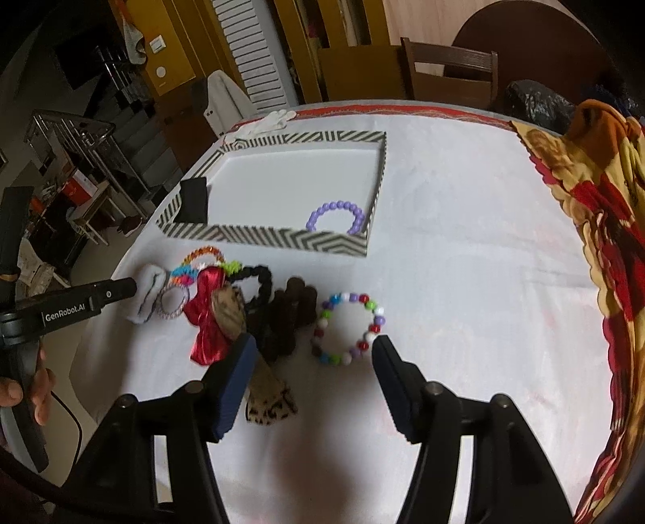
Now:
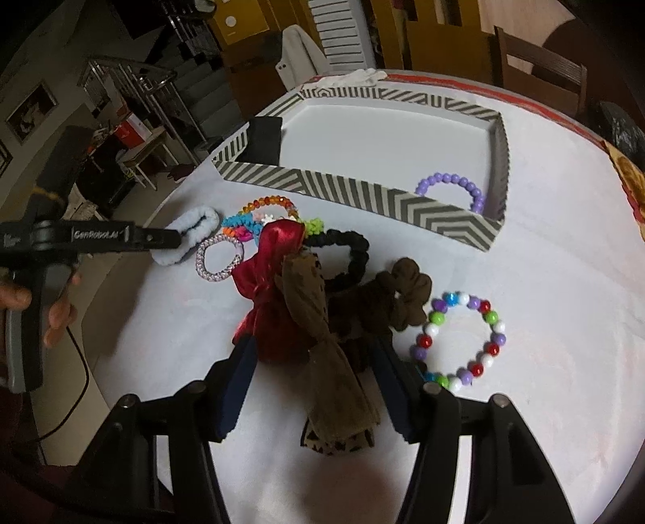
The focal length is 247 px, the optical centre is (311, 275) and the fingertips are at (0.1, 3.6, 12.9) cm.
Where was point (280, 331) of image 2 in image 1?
[217, 343]
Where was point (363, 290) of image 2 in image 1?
[271, 305]
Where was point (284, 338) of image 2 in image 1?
[220, 348]
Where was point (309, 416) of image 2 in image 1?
[248, 398]
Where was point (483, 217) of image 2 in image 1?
[349, 234]
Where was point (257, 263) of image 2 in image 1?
[199, 300]
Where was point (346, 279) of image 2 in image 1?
[258, 300]
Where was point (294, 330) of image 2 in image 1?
[225, 341]
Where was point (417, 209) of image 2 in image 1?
[303, 239]
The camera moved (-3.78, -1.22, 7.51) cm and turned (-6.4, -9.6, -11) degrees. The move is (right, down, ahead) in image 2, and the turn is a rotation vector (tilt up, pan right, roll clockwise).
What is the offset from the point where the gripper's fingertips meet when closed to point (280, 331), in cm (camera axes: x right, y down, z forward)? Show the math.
Same point in image 1: (217, 343)
Lens distortion: too large to triangulate
Depth ≈ 15.6 cm
Right of the camera = (x − centre x) × depth / focal length = (280 − 311) × 15.6 / 247 = -2.0 cm
Down from the camera = (y − centre y) × depth / focal length = (331 − 275) × 15.6 / 247 = 3.5 cm
Offset = (right, down, depth) − fingertips = (-2.0, 3.5, 15.6) − (0.1, 3.6, 12.9) = (-2.1, -0.1, 2.7) cm
Would closing now pinch that exact spot? no
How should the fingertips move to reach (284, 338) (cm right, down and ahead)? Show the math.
Same point in image 1: (220, 348)
Lens distortion: too large to triangulate
Depth ≈ 15.1 cm
Right of the camera ≈ -1.7 cm
Down from the camera ≈ 4.0 cm
Offset = (right, down, depth) − fingertips = (-1.7, 4.0, 15.1) − (0.1, 3.6, 12.9) = (-1.8, 0.4, 2.2) cm
Would closing now pinch that exact spot? no
